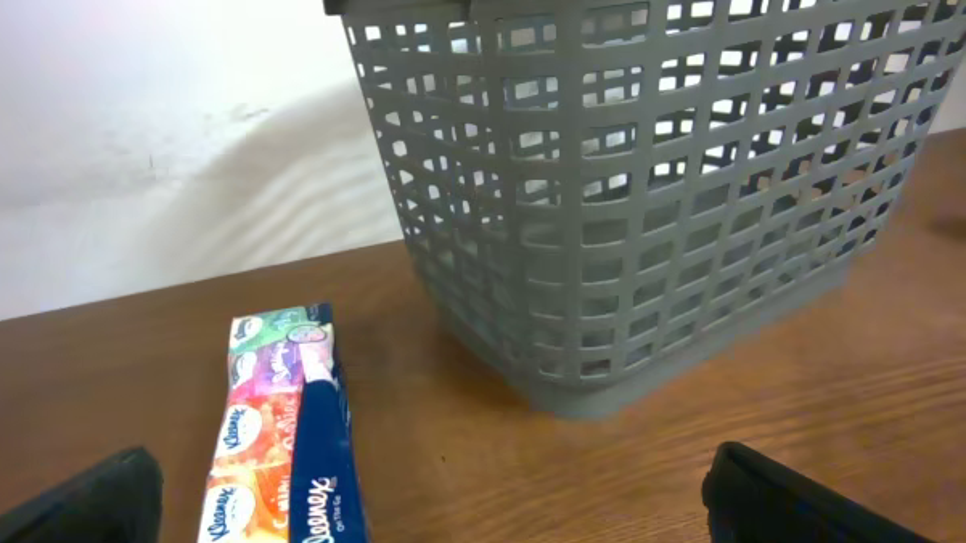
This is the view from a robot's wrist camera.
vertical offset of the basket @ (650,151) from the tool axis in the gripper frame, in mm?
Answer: For the arm to point straight at the basket @ (650,151), its up/down shift in the gripper's frame is 26 mm up.
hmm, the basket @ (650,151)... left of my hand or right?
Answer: It's right for the basket @ (650,151).
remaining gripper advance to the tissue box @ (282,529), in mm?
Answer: It's 90 mm.
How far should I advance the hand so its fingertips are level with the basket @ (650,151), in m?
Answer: Around 0.165 m to go.
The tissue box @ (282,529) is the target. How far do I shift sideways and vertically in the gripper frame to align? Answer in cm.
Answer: Aligning the claw with the tissue box @ (282,529) in the gripper's own frame takes 7.6 cm to the left and 12.5 cm down.
